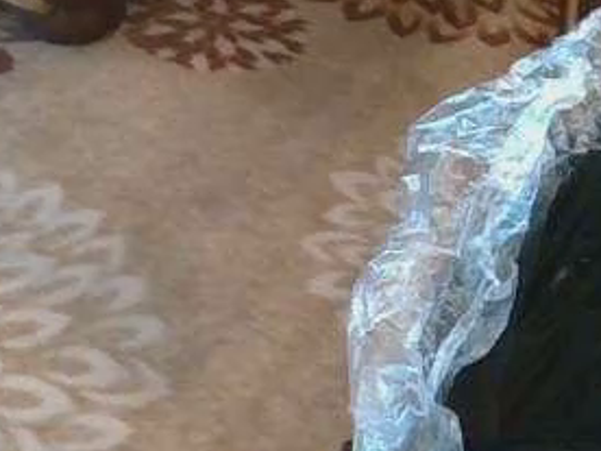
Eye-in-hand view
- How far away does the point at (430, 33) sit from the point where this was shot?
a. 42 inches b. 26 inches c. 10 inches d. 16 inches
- a
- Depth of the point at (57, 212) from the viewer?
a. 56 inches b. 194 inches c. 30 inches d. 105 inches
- c
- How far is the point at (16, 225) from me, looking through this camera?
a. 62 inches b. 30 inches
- b
